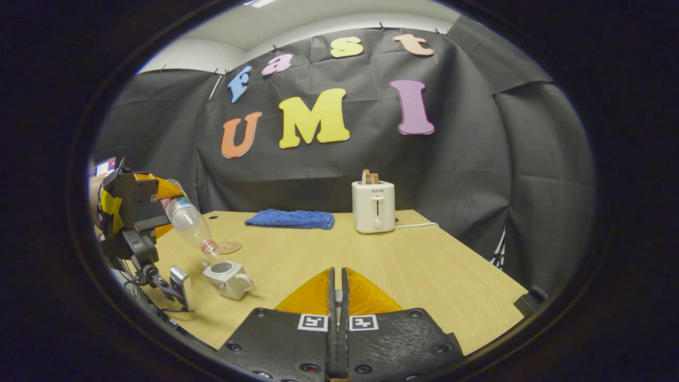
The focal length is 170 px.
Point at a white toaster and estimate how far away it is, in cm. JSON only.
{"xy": [373, 206], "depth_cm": 48.9}
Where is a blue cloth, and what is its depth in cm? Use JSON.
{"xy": [272, 218], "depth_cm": 64.4}
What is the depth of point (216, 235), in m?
0.467
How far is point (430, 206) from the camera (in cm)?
66.5
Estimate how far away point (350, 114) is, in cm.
67.0
